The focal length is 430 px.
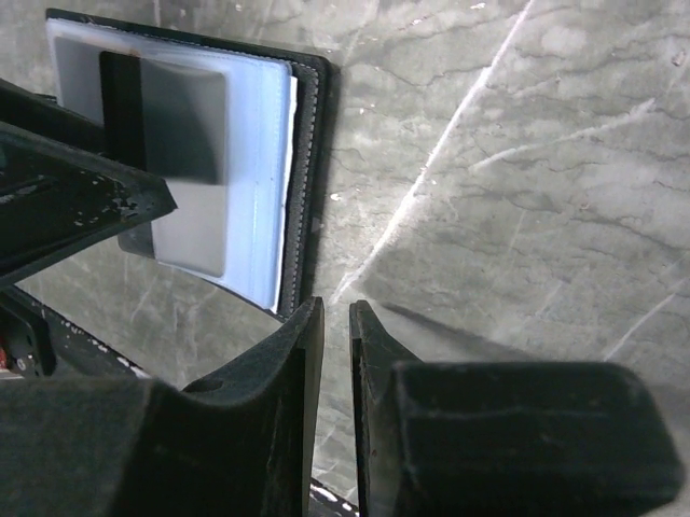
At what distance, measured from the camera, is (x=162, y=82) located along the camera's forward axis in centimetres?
16.2

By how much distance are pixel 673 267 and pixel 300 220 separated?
0.376ft

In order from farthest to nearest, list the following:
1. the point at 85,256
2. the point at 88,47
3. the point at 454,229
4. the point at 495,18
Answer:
the point at 85,256
the point at 88,47
the point at 454,229
the point at 495,18

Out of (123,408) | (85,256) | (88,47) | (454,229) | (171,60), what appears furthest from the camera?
(85,256)

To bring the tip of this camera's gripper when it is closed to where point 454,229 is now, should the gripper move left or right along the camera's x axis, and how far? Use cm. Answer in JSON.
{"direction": "right", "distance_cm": 3.6}

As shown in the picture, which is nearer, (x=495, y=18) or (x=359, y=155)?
(x=495, y=18)

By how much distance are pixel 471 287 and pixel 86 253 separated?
234 mm

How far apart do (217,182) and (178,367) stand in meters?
0.130

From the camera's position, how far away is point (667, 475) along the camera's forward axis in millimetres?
29

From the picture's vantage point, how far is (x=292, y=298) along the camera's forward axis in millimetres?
171

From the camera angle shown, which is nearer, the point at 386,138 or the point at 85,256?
the point at 386,138

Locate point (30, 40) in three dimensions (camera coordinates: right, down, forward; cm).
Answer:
(-16.7, -11.1, 21.7)

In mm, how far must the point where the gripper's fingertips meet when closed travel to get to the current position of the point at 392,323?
22

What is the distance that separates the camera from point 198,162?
0.167m

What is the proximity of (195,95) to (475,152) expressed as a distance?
105 millimetres

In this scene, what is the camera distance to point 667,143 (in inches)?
4.02

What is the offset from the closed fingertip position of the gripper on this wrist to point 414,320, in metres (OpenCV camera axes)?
(0.025, 0.007, 0.004)

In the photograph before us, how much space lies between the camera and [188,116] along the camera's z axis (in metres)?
0.162

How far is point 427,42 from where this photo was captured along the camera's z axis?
0.402 ft

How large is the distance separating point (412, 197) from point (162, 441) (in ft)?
0.379

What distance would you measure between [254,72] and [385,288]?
88 millimetres

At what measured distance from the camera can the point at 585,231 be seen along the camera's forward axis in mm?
117

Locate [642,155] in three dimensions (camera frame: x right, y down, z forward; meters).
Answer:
(0.073, -0.025, 0.105)

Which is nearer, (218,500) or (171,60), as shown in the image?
(218,500)

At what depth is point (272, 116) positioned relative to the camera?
14.5 cm

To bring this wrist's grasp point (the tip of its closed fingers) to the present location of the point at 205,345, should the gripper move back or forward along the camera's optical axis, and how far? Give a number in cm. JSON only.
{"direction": "forward", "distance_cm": 7.5}

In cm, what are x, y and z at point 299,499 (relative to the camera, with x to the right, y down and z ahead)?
(-1.1, 5.2, 9.0)
